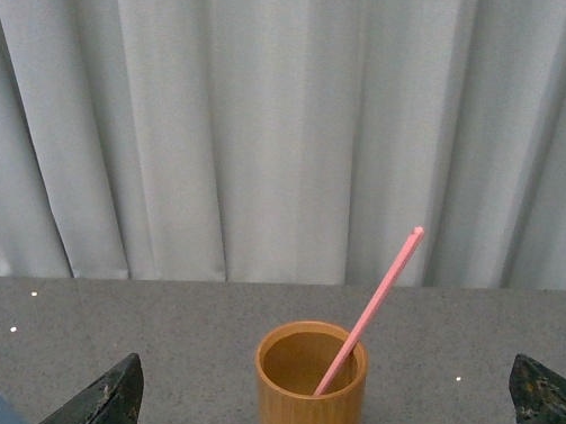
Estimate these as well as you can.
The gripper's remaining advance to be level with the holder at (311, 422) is 13.1 cm.
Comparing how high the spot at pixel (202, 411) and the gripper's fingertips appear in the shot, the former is lower.
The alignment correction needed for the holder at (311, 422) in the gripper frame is 1.2 cm to the right and 17.2 cm down.
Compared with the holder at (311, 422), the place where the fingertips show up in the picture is higher.
